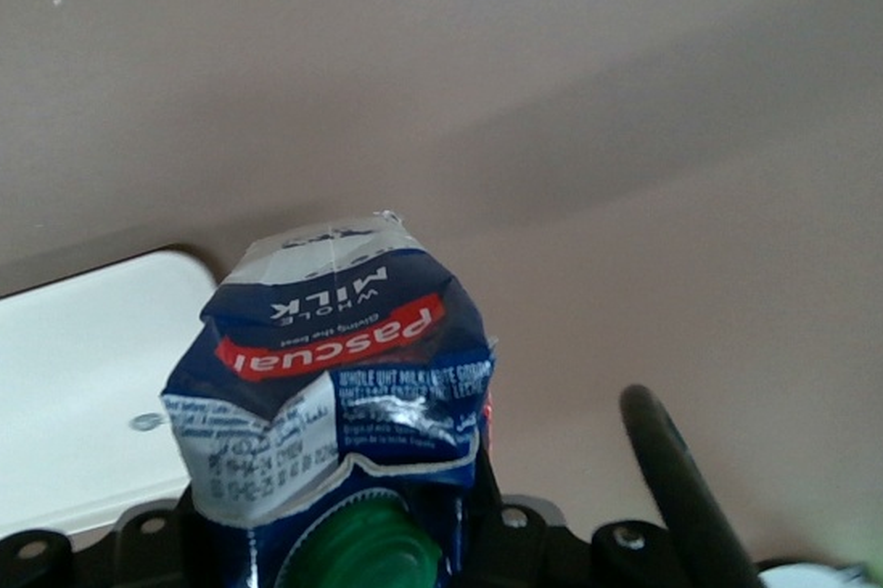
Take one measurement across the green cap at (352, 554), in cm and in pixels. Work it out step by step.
True size ≈ 2.6 cm
Edge pixels: (291, 554), (439, 554)
Size in the image = 439 - 291 = 148 px
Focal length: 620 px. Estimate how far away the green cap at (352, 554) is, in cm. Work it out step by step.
Distance from the camera = focal length * true size / size in the image = 620 * 2.6 / 148 = 10.9 cm
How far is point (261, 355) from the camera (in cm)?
11.2
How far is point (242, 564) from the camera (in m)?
0.106
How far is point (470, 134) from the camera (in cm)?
44.1
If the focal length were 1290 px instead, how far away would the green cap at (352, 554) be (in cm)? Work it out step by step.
Distance from the camera = focal length * true size / size in the image = 1290 * 2.6 / 148 = 22.7 cm
